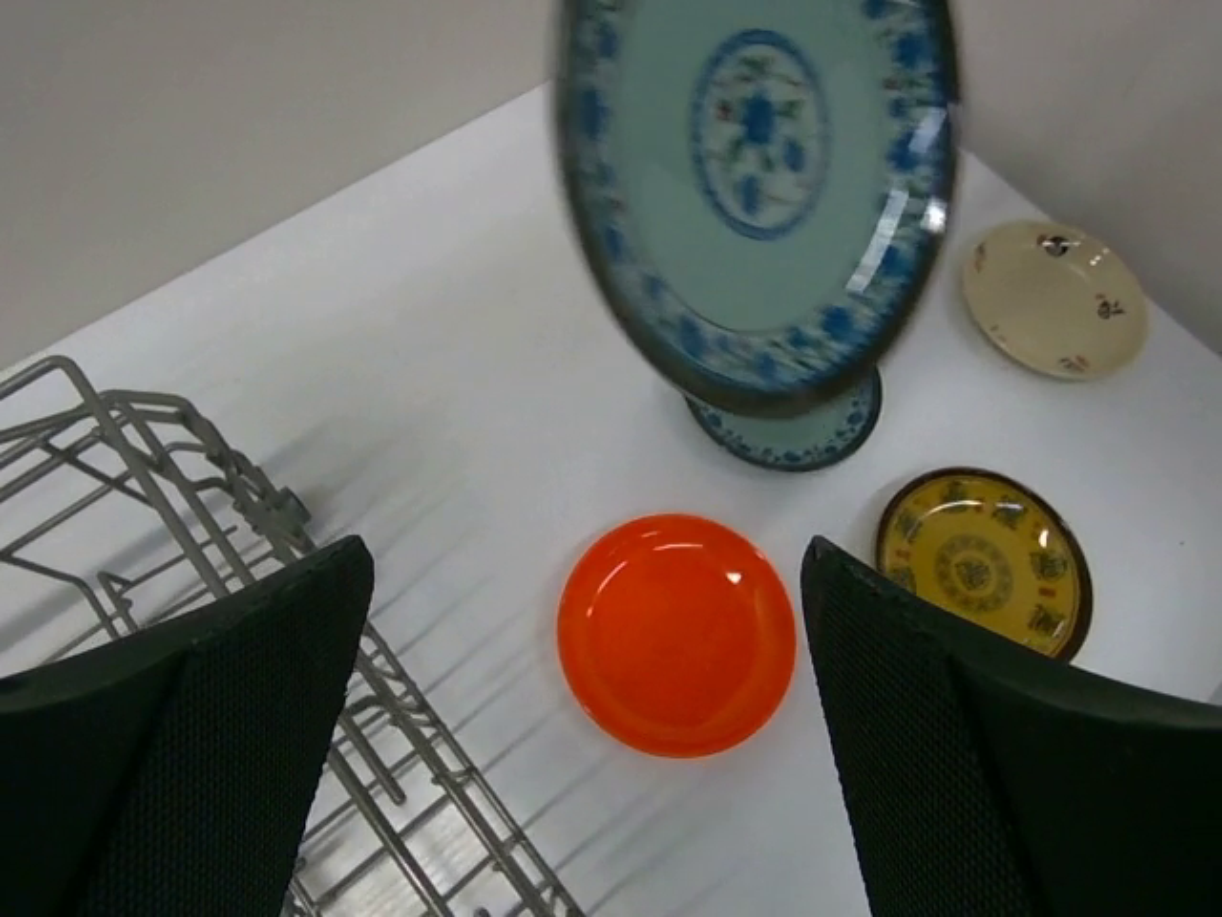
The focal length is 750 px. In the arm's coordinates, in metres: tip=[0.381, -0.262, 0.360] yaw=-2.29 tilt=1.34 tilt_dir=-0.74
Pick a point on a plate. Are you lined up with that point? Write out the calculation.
Plate: pixel (758, 182)
Going straight down, the gripper lands at: (555, 739)
Error right in the image ≈ 0.047 m
Error up in the image ≈ 0.112 m
Image right, in the arm's axes = (cos(yaw), sin(yaw)) = (cos(-2.29), sin(-2.29)) = (-0.659, -0.752)
Image up, in the arm's axes = (-sin(yaw), cos(yaw)) = (0.752, -0.659)
Move = error right * image right + error up * image up = 0.047 * (-0.659, -0.752) + 0.112 * (0.752, -0.659) = (0.053, -0.109) m
Goal = tip + move = (0.381, -0.262) + (0.053, -0.109) = (0.434, -0.371) m
Distance to move = sqrt(0.053^2 + (-0.109)^2) = 0.121 m
Lined up (within 0.02 m)? 0.121 >= 0.02, so no
